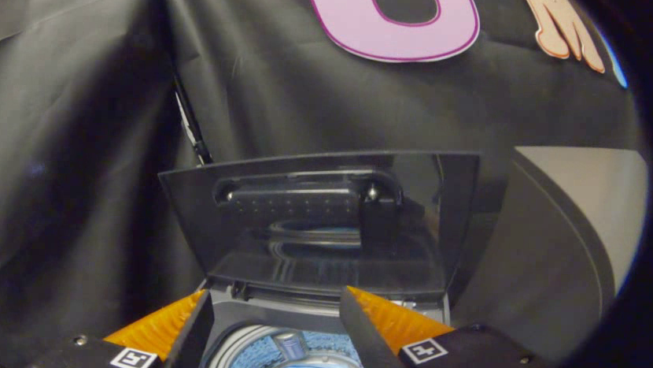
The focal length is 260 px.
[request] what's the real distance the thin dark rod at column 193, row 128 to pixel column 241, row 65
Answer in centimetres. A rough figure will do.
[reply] 16 centimetres
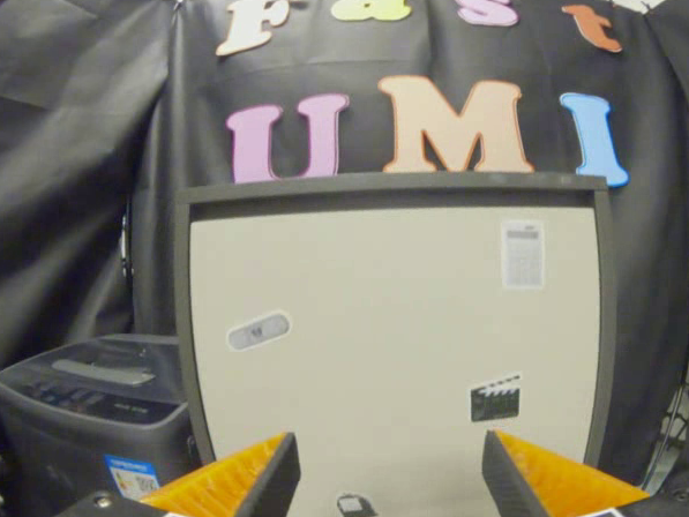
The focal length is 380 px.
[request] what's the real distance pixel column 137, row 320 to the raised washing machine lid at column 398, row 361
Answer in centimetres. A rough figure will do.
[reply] 56 centimetres
